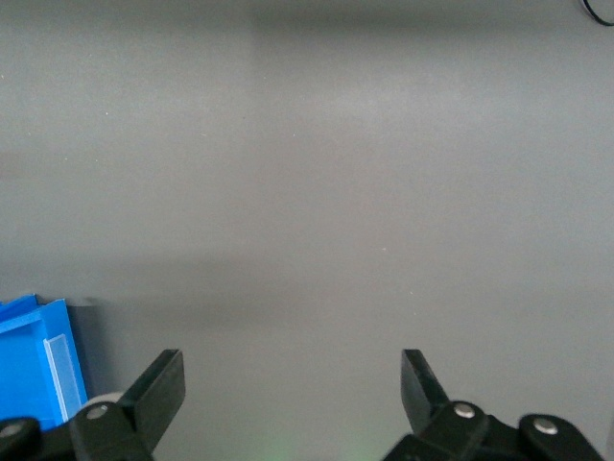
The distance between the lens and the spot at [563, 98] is 21.1 inches.
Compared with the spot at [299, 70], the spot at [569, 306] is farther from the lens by 3.1 inches.
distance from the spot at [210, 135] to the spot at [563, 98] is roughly 20.3 inches
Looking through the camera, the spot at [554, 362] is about 24.5 inches away.
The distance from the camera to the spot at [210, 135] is 21.2 inches.
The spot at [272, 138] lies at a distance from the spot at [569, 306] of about 21.5 inches.
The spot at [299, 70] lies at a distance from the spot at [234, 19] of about 4.4 inches.
